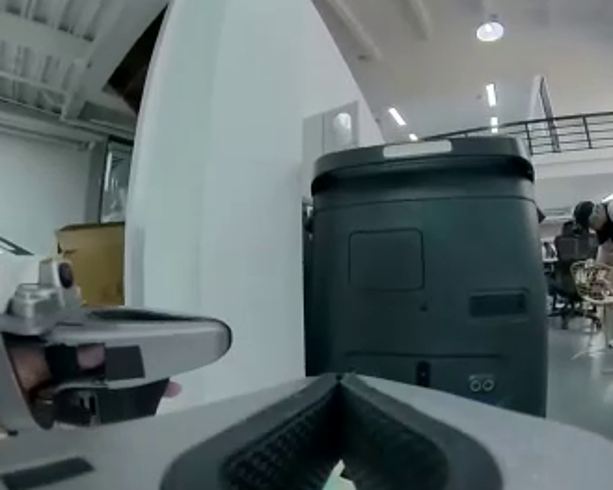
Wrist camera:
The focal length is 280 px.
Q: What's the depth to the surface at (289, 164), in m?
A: 0.570
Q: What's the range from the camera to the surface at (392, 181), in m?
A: 0.563
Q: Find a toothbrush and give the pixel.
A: toothbrush not found
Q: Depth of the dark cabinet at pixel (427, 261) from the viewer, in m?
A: 0.524
